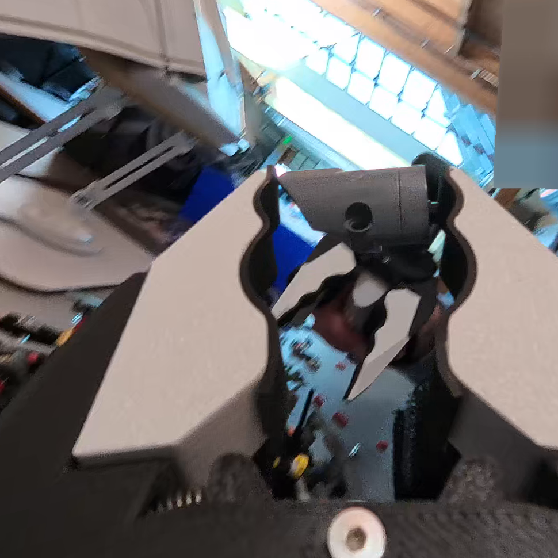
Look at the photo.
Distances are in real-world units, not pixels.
the spot at pixel (x=457, y=287) → the spot at pixel (x=13, y=110) length: 118 inches
d(the spot at pixel (x=164, y=443), the spot at pixel (x=304, y=376)): 19 inches
closest between the spot at pixel (x=457, y=287) and the spot at pixel (x=304, y=376): the spot at pixel (x=457, y=287)
the spot at pixel (x=412, y=226) distance from lens: 5 inches
depth of the spot at pixel (x=400, y=458): 8 inches
distance camera to the spot at pixel (x=164, y=443): 3 inches
distance from camera to the spot at pixel (x=13, y=110): 102 inches
measured depth of the spot at pixel (x=112, y=432): 3 inches
